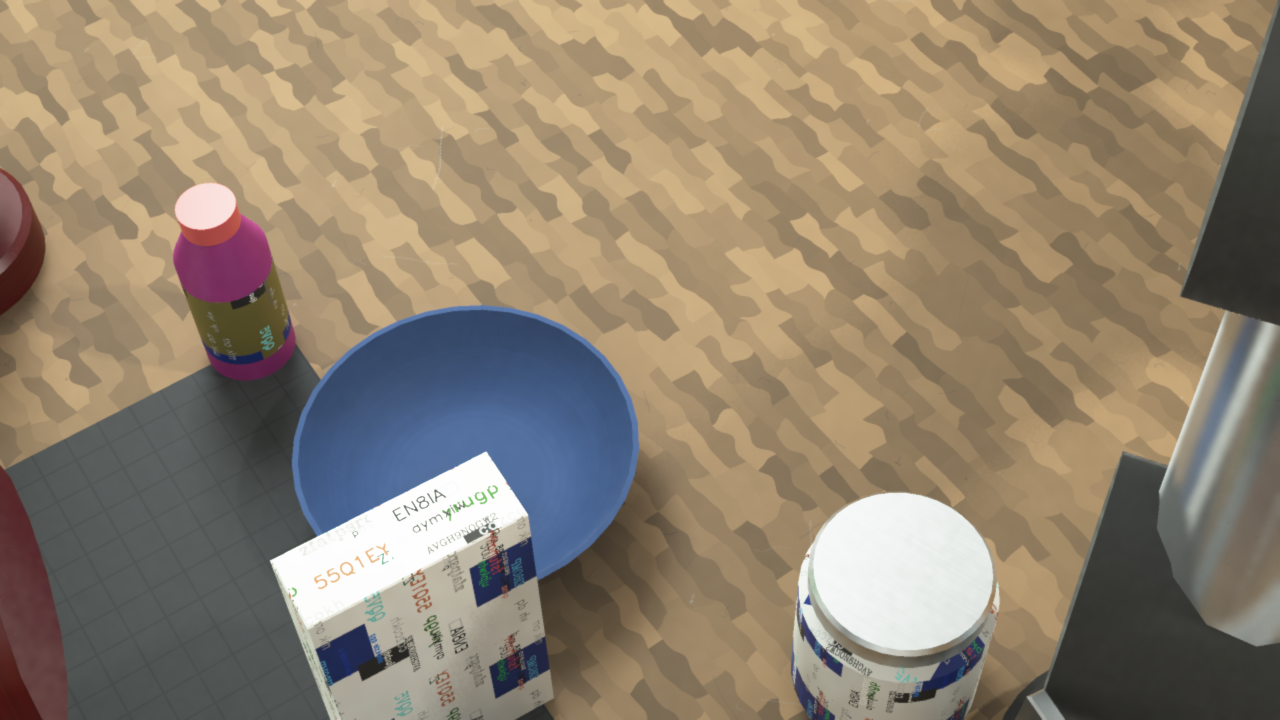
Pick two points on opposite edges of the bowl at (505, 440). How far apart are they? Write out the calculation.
Real size ≈ 17.1 cm
Endpoints: (308, 401), (635, 466)
Size in the image = √((635 − 308)² + (466 − 401)²) = 333 px
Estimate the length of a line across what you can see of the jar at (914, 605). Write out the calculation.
Real size ≈ 8.8 cm
Endpoints: (796, 605), (998, 605)
Size in the image = 998 − 796 = 202 px
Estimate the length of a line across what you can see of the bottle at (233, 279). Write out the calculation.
Real size ≈ 4.7 cm
Endpoints: (185, 296), (274, 266)
Size in the image = √((274 − 185)² + (296 − 266)²) = 94 px
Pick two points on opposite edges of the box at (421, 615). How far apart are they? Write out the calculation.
Real size ≈ 10.1 cm
Endpoints: (308, 658), (535, 572)
Size in the image = √((535 − 308)² + (658 − 572)²) = 243 px
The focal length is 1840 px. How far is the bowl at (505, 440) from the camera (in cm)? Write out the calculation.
Distance from the camera = focal length × real size / size in the image = 1840 × 17.1 / 333 = 94.5 cm
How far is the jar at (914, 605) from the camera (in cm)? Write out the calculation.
Distance from the camera = focal length × real size / size in the image = 1840 × 8.8 / 202 = 80.2 cm
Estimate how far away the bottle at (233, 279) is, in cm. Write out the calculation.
Distance from the camera = focal length × real size / size in the image = 1840 × 4.7 / 94 = 92.0 cm
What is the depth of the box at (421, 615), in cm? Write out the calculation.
Distance from the camera = focal length × real size / size in the image = 1840 × 10.1 / 243 = 76.5 cm
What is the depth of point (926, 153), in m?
1.079
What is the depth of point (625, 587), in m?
0.917
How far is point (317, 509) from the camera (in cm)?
90.9
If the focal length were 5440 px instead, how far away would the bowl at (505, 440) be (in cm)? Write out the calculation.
Distance from the camera = focal length × real size / size in the image = 5440 × 17.1 / 333 = 279.4 cm
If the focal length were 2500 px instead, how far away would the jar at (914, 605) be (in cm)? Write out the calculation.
Distance from the camera = focal length × real size / size in the image = 2500 × 8.8 / 202 = 108.9 cm
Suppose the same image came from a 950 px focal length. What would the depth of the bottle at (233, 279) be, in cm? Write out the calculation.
Distance from the camera = focal length × real size / size in the image = 950 × 4.7 / 94 = 47.5 cm
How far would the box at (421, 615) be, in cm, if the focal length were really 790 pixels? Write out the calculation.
Distance from the camera = focal length × real size / size in the image = 790 × 10.1 / 243 = 32.8 cm
